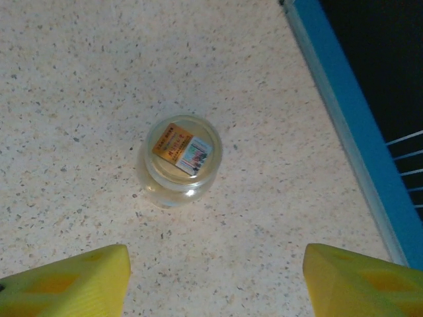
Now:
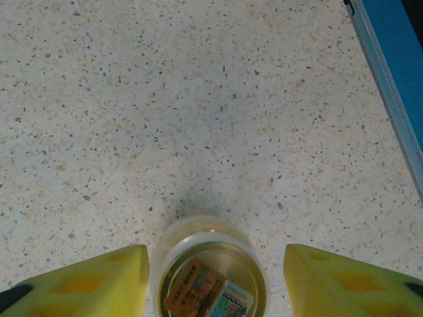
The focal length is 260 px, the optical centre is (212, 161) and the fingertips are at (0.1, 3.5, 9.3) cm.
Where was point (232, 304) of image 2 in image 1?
[197, 150]
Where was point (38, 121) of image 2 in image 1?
[31, 78]
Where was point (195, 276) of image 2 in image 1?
[173, 133]
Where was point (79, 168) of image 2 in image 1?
[69, 116]
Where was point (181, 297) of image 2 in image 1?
[163, 145]
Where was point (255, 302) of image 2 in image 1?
[212, 150]
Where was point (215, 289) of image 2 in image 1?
[186, 141]
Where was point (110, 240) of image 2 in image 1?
[97, 173]
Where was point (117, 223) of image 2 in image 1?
[103, 160]
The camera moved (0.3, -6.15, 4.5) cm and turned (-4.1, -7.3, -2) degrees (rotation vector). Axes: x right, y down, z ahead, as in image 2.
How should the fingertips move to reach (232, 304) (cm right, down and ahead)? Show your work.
Match in image 1: (197, 150)
Lens distortion: small
Corrected for the turn = (197, 150) rotated by (4.1, 7.3, 2) degrees = (231, 131)
Disparity in y = 131 − 304 = -173 px
Pixels from centre = 131 − 161 = -30 px
Depth = (focal length × move down − pixels from centre × move ahead) / disparity = (260 × (-6.15) − (-30) × 4.5) / (-173) = (-1599 − (-135)) / (-173) = -1464 / (-173) = 8.5 cm
Right of the camera = (x − centre x) × depth / focal length = (232 − 212) × 8.5 / 260 = 0.7 cm
Down from the camera = (y − centre y) × depth / focal length = (304 − 161) × 8.5 / 260 = 4.7 cm
Offset = (right, down, depth) − fingertips = (0.7, 4.7, 8.5) − (0.1, 3.5, 9.3) = (0.6, 1.2, -0.8) cm
Between the fingers? yes
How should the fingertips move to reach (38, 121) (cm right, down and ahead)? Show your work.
Match in image 1: (31, 78)
Lens distortion: small
Corrected for the turn = (31, 78) rotated by (4.1, 7.3, 2) degrees = (76, 59)
Disparity in y = 59 − 121 = -62 px
Pixels from centre = 59 − 161 = -102 px
Depth = (focal length × move down − pixels from centre × move ahead) / disparity = (260 × (-6.15) − (-102) × 4.5) / (-62) = (-1599 − (-459)) / (-62) = -1140 / (-62) = 18.4 cm
Right of the camera ≈ -12.5 cm
Down from the camera ≈ -2.9 cm
Offset = (right, down, depth) − fingertips = (-12.5, -2.9, 18.4) − (0.1, 3.5, 9.3) = (-12.6, -6.4, 9.1) cm
Between the fingers? no
